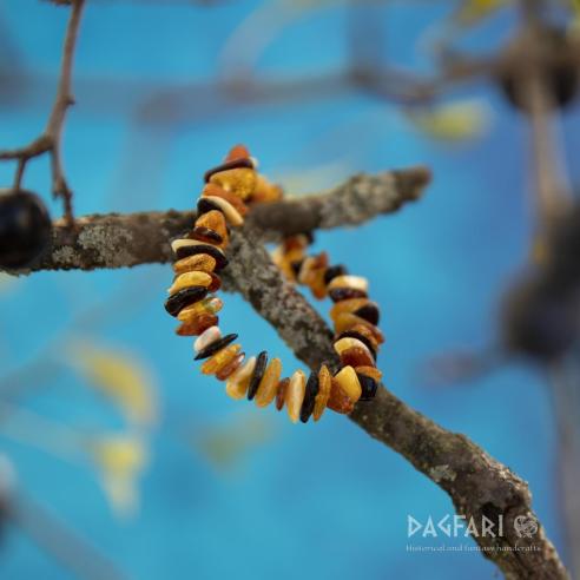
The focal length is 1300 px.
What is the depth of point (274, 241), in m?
0.293
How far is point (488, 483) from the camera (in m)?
0.253
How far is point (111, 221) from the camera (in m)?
0.258
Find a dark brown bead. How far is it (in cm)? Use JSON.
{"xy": [309, 397], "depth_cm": 25.2}
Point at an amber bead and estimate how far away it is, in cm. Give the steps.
Location: (322, 391)
Endpoints: (317, 420), (325, 366)
Size in the image = sqrt((325 - 317)**2 + (420 - 366)**2) = 55 px
Real size ~ 1.1 cm
Distance = focal length * real size / size in the image = 1300 * 1.1 / 55 = 26.0 cm
